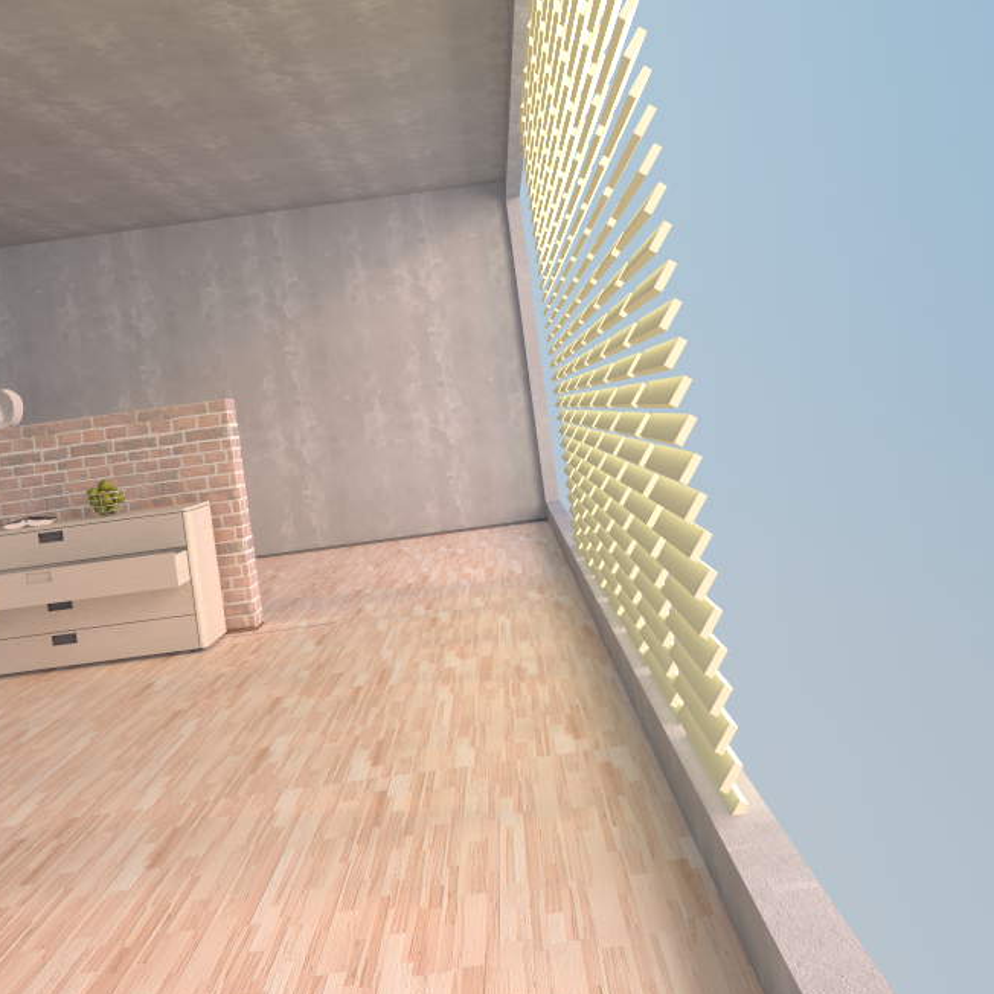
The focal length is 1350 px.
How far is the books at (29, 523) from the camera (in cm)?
584.6
